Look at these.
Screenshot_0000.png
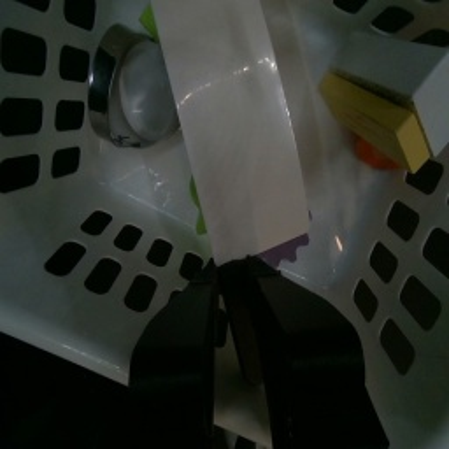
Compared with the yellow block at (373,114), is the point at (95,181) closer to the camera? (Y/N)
N

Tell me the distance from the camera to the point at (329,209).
~0.227m

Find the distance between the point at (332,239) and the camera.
~0.233m

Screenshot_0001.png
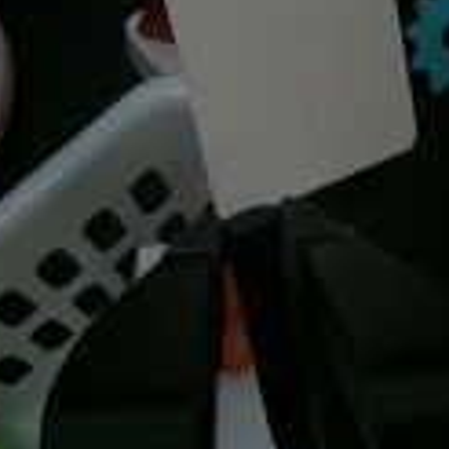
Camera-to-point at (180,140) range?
~0.243m

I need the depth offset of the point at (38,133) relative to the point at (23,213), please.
~0.145m

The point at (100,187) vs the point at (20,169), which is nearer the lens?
the point at (100,187)

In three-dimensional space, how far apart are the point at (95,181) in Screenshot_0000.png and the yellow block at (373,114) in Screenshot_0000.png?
~0.203m

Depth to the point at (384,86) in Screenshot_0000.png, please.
~0.140m

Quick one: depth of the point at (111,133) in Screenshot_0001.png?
~0.231m

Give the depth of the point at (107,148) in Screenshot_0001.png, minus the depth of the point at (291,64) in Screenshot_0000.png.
0.032m

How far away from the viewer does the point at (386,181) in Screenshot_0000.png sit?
~0.212m

